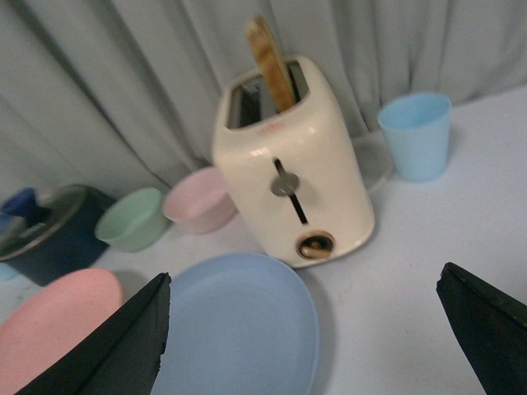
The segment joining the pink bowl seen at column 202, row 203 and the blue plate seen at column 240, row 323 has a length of 0.246m.
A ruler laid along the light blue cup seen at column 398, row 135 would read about 0.103m.
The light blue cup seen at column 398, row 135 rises 0.082m from the table.
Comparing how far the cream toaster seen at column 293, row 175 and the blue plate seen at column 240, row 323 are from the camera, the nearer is the cream toaster.
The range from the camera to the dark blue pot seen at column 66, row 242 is 0.509m.
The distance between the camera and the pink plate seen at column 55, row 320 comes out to 0.464m.
